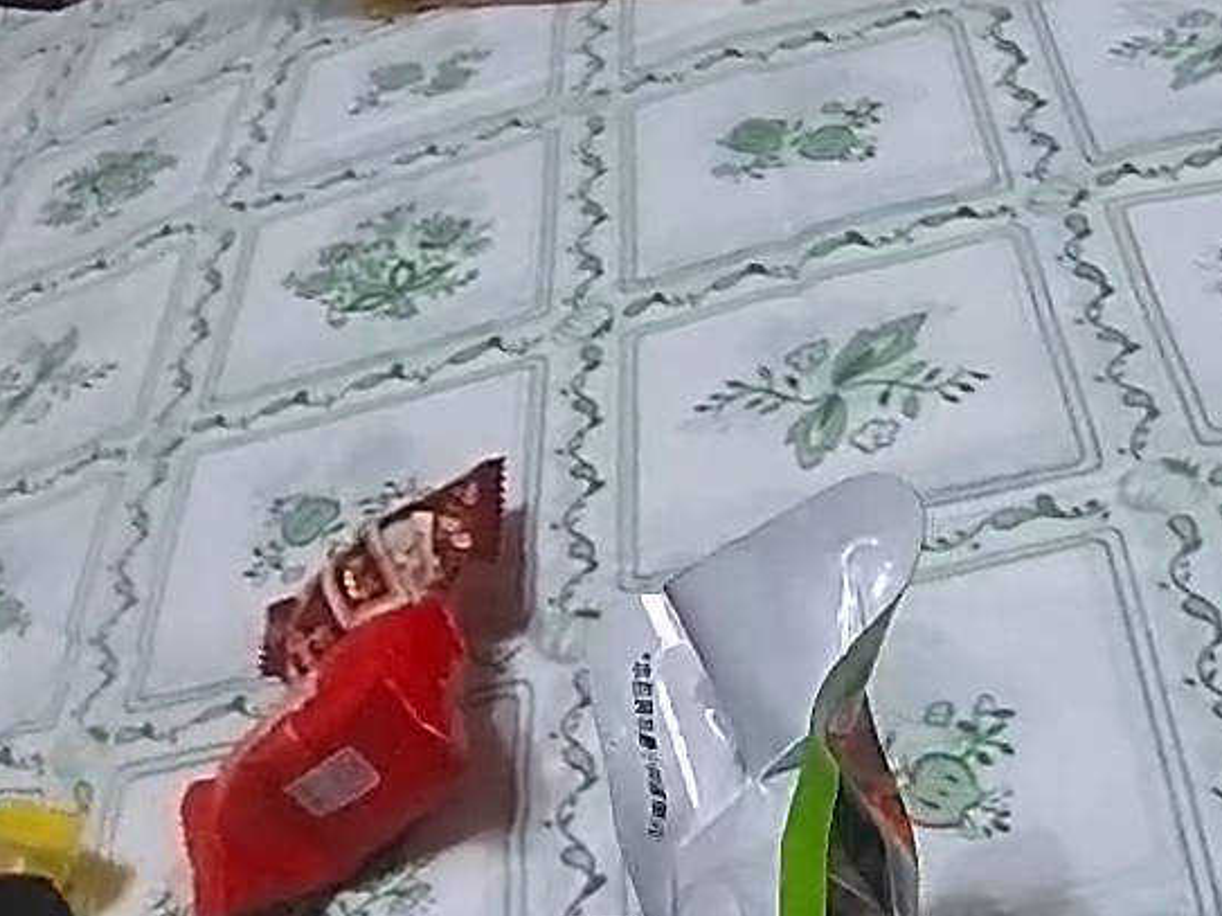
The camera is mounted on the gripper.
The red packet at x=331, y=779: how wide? approximately 3 centimeters
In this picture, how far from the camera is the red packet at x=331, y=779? approximately 25 centimeters
